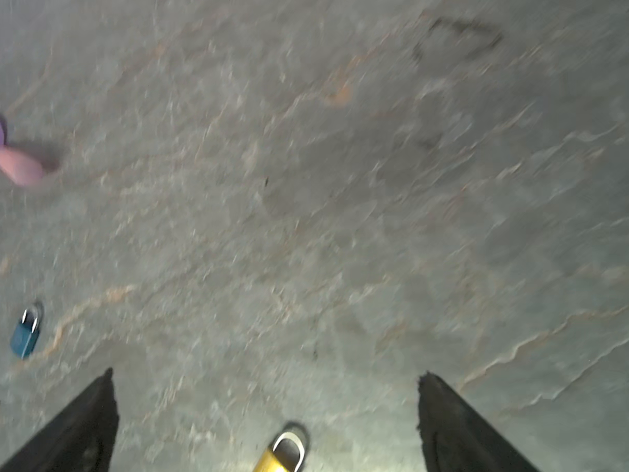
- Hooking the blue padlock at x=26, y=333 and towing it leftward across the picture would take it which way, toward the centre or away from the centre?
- Away from the centre
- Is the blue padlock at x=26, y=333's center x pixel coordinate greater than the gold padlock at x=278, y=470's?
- No
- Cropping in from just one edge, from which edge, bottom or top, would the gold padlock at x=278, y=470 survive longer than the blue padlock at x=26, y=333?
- Top
